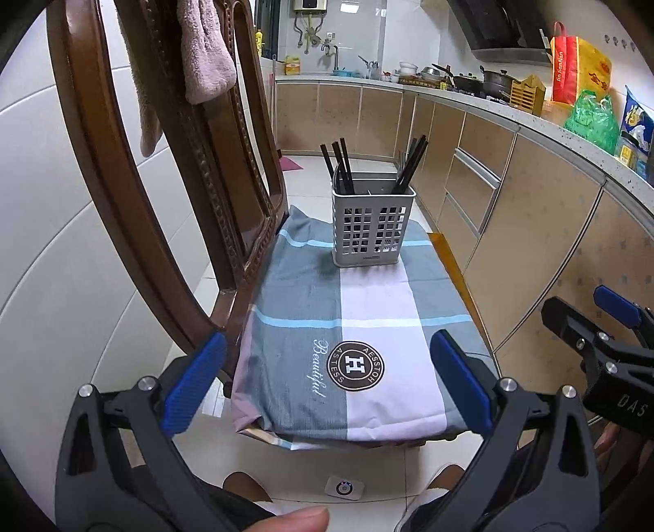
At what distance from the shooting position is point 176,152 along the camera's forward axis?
21.2 centimetres

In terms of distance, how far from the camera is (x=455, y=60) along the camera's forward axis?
1.524 m

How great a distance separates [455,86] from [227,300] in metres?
1.857

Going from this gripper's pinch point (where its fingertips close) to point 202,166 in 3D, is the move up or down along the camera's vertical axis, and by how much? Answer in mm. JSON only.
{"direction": "up", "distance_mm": 135}

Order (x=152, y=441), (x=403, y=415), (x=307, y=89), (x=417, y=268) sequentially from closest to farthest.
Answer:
(x=152, y=441)
(x=403, y=415)
(x=417, y=268)
(x=307, y=89)

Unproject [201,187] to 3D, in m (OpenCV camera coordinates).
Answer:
(-0.137, -0.078, 0.241)

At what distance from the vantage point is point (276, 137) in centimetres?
215.1

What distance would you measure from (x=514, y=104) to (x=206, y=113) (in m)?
1.096

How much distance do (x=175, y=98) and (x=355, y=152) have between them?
7.443 ft

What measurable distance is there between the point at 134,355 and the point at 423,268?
797 millimetres

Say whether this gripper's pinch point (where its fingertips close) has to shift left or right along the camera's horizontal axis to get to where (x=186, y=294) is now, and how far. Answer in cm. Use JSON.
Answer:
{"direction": "left", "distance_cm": 12.7}

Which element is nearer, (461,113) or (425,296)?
(425,296)

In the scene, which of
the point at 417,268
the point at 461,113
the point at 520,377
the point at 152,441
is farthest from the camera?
the point at 461,113

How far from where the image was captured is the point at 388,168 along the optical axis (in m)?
2.132

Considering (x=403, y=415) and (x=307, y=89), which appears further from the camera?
(x=307, y=89)

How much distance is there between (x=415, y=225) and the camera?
0.581m

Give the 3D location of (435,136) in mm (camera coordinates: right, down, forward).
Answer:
(640, -721, 1258)

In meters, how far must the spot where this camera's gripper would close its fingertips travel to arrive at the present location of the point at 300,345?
0.247

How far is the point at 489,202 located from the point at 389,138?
1612 millimetres

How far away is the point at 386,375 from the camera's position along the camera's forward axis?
31.3cm

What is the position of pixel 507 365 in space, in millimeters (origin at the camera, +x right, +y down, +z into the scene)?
(596, 352, 621)

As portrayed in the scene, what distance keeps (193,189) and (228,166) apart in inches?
2.82

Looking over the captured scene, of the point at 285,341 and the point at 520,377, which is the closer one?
the point at 285,341

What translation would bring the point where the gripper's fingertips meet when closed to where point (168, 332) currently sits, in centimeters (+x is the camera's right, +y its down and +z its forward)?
(-14.8, 3.4, 6.3)

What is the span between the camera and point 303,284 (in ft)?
1.482

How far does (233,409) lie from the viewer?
24.5cm

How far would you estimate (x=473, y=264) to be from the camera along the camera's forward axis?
92.6 cm
